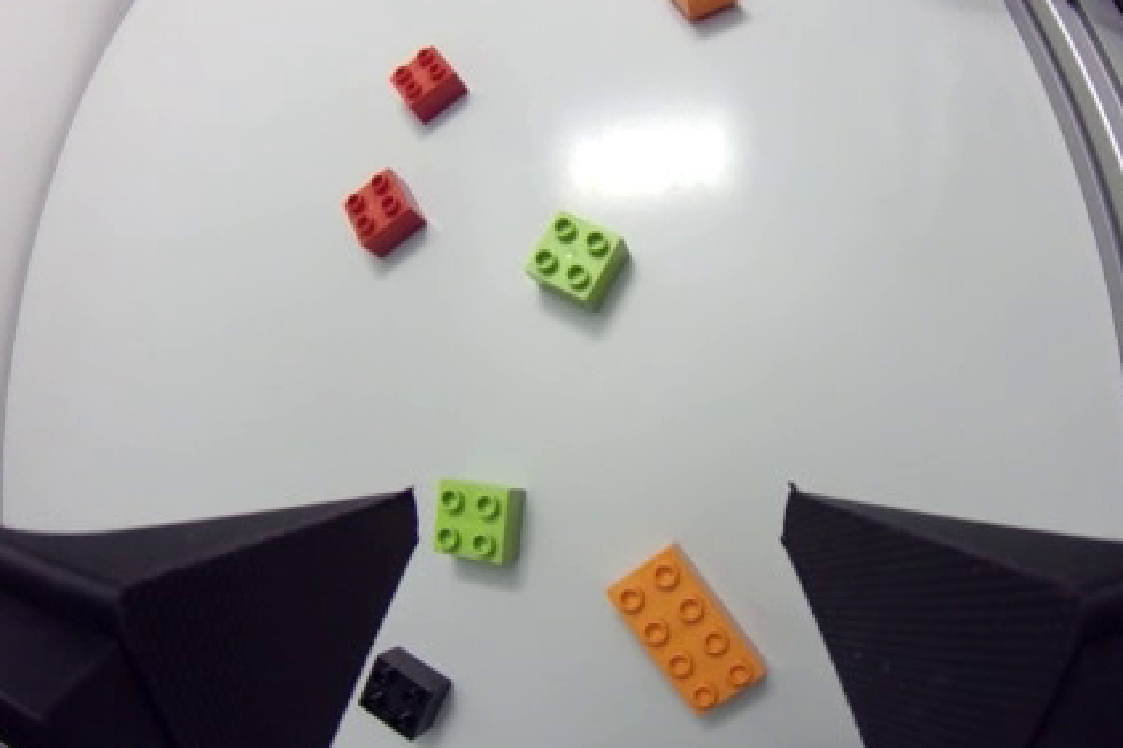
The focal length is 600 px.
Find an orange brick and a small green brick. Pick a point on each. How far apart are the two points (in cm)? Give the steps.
Orange brick: at (696, 645), depth ≈ 20.3 cm
Small green brick: at (580, 258), depth ≈ 24.8 cm
Offset across the image ≈ 15.4 cm
Depth offset = 24.8 - 20.3 = 4.5 cm
Distance = sqrt(offset across the image^2 + depth offset^2) = sqrt(15.4^2 + 4.5^2) = 16.0 cm
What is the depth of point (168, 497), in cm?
30.1
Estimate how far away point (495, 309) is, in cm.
27.3
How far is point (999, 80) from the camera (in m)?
0.239
